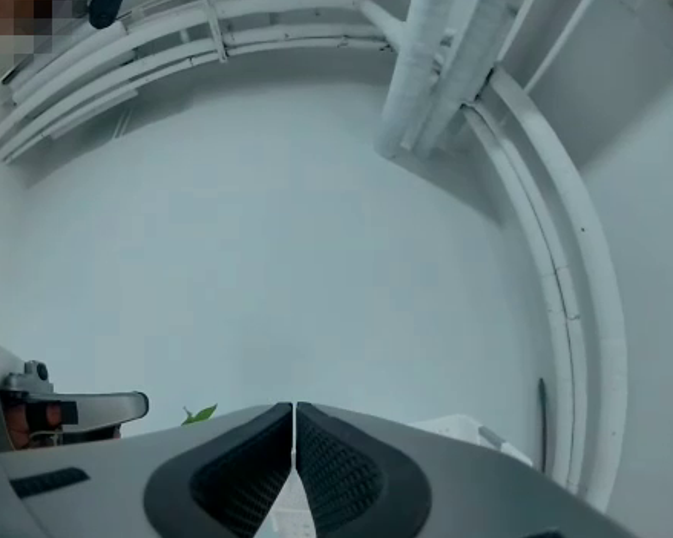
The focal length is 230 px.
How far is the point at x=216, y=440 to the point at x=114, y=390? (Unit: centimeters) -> 114.6
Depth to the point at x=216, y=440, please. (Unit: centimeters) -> 6.2
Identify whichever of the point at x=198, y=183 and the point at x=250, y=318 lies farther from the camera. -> point at x=198, y=183
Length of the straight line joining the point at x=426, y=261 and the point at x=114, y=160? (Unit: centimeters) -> 183.7
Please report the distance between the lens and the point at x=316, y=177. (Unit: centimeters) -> 103.4
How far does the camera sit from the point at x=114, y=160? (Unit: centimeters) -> 96.5
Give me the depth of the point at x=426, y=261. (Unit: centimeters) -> 97.1
